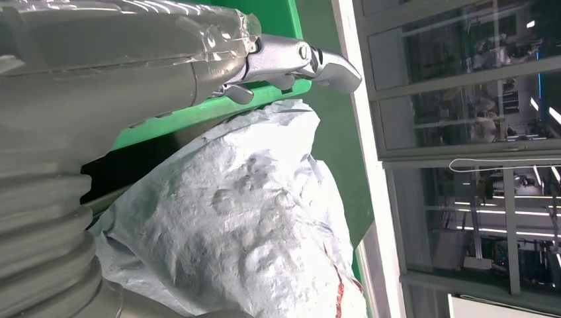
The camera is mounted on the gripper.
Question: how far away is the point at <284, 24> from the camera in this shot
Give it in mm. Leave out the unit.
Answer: 334

